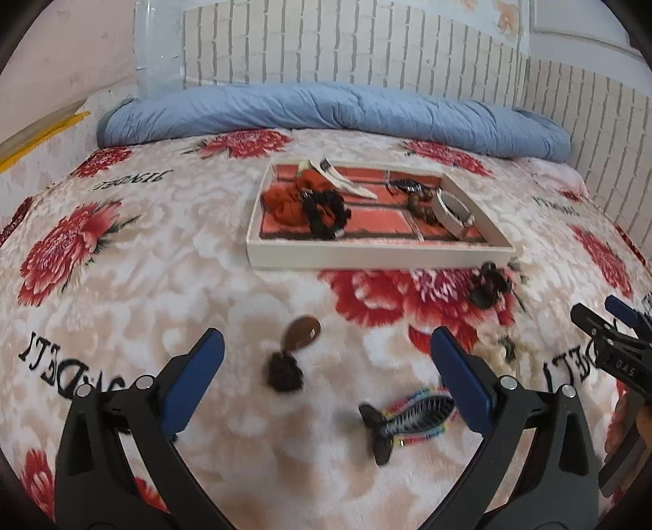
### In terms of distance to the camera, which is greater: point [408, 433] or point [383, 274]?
point [383, 274]

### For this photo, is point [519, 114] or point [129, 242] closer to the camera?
point [129, 242]

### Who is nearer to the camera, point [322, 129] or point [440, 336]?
point [440, 336]

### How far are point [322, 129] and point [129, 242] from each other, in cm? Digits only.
65.1

